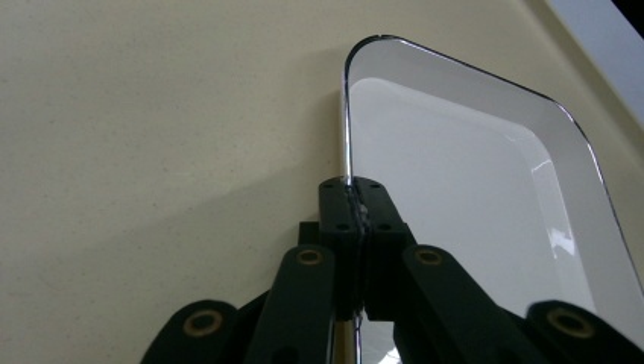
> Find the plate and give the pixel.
column 473, row 205
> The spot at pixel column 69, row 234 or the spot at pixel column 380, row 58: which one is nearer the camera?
The spot at pixel column 69, row 234
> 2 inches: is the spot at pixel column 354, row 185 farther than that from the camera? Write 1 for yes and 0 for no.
1
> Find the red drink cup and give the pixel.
No red drink cup in view
